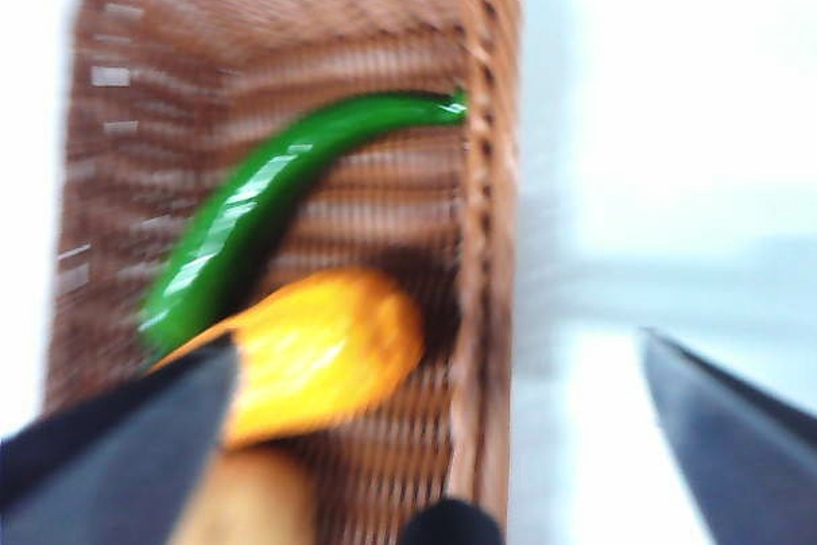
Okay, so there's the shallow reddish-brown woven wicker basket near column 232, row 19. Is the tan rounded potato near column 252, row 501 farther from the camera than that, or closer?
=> Closer
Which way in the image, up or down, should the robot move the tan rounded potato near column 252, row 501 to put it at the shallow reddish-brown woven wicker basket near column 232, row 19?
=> Up
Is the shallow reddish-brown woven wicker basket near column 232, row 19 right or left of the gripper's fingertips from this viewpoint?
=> Left
